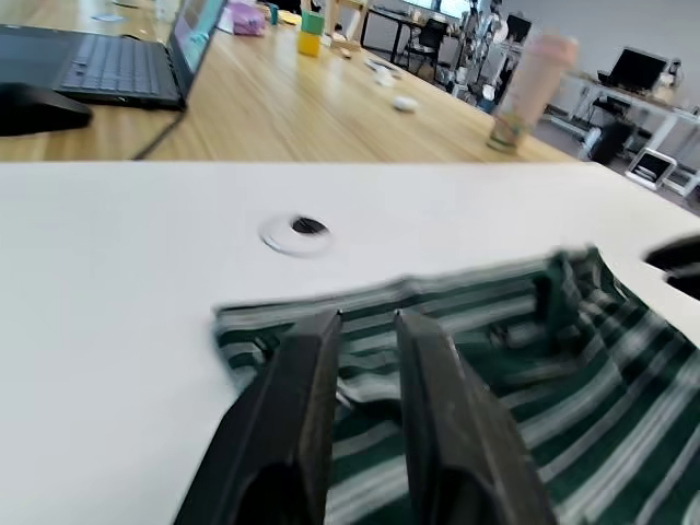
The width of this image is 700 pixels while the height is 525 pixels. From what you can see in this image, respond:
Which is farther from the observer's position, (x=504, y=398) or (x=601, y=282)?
(x=601, y=282)

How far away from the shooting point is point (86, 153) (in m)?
0.32

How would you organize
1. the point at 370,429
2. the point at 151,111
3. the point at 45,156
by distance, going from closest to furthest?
the point at 370,429, the point at 45,156, the point at 151,111

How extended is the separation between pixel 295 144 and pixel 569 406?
1.340 ft

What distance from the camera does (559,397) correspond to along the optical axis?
198mm

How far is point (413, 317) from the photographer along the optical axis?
0.275 ft

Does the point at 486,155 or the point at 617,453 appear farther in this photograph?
the point at 486,155

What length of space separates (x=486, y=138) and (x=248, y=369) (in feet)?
2.24

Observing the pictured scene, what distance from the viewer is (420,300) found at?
0.797ft

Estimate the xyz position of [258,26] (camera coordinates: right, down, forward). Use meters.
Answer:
(-0.272, -0.710, 0.910)

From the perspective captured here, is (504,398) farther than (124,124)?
No

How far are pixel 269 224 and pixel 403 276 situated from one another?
121 millimetres

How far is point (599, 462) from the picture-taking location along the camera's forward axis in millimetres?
175

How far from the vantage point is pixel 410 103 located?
70.9 centimetres

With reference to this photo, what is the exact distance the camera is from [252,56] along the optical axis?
74.2 cm

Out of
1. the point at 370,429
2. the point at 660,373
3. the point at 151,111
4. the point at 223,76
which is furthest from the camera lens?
the point at 223,76

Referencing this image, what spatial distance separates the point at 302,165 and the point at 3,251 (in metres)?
0.26

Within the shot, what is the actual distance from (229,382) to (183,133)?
13.31 inches

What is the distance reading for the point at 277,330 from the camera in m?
0.20

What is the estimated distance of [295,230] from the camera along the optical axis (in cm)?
28.3

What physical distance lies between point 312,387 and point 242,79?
0.69 metres

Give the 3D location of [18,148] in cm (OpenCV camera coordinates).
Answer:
(-31.3, -12.6, 29.9)

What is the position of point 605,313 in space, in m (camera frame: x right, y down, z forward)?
(0.200, 0.023, 0.268)
